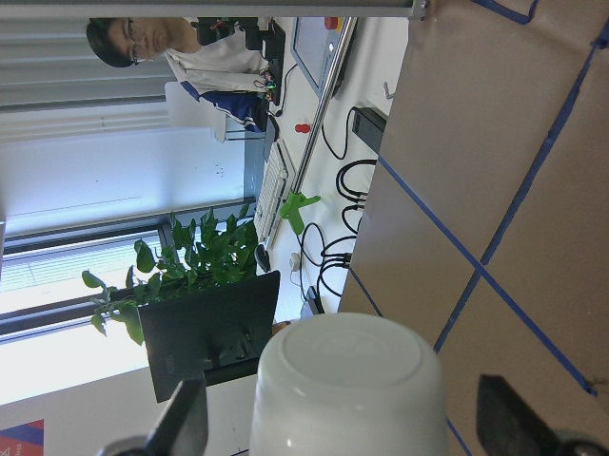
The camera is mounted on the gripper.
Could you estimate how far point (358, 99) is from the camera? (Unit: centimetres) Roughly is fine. Depth: 82 centimetres.
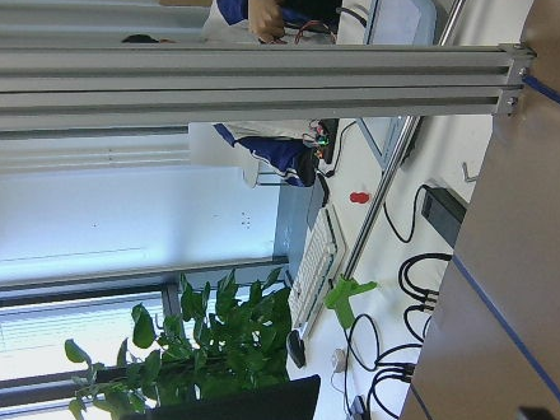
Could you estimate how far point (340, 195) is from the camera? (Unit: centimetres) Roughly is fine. Depth: 126 centimetres.
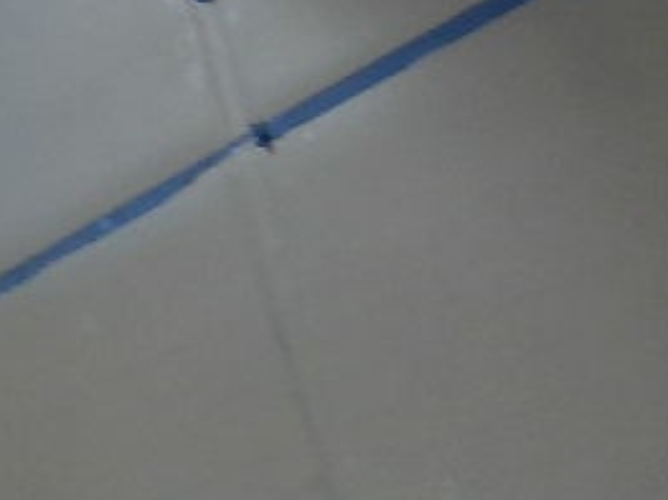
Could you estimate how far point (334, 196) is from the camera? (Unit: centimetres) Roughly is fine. Depth: 52 centimetres.
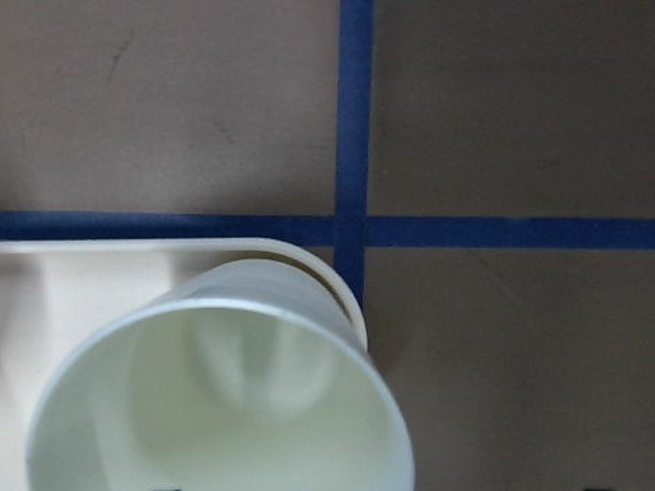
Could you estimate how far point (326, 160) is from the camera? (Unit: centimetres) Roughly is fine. Depth: 20 centimetres.
